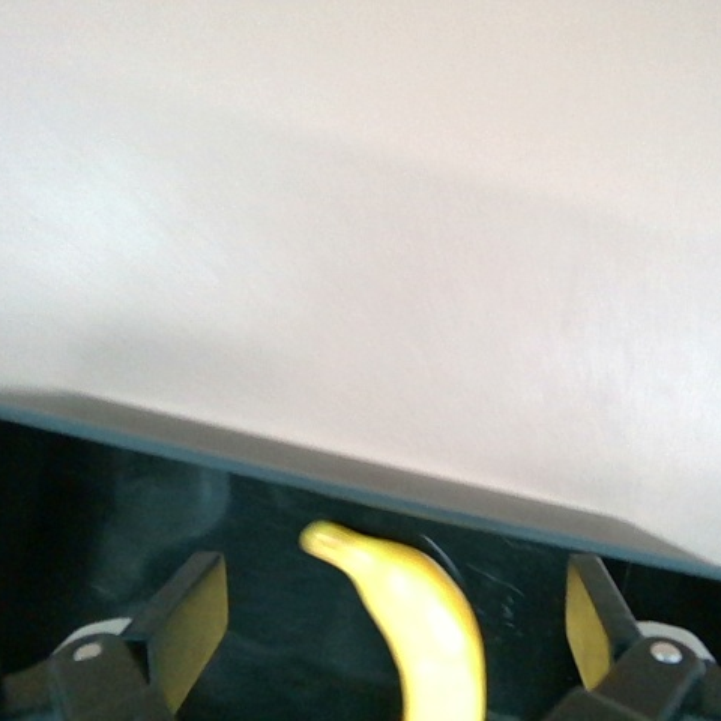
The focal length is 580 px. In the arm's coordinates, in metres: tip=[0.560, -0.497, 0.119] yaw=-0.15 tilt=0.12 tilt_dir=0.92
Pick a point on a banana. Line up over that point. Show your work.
Banana: at (419, 622)
Where the gripper would land: (398, 498)
Offset right in the image ≈ 0.008 m
Offset up in the image ≈ -0.048 m
Image right, in the arm's axes = (cos(yaw), sin(yaw)) = (cos(-0.15), sin(-0.15)) = (0.989, -0.149)
Image up, in the arm's axes = (-sin(yaw), cos(yaw)) = (0.149, 0.989)
Move = offset right × image right + offset up × image up = 0.008 × (0.989, -0.149) + (-0.048) × (0.149, 0.989) = (0.001, -0.049) m
Goal = tip + move = (0.560, -0.497) + (0.001, -0.049) = (0.561, -0.546) m
Length of the move = √(0.001² + (-0.049)²) = 0.049 m
Lined up already (within 0.02 m)? 0.049 ≥ 0.02, so no
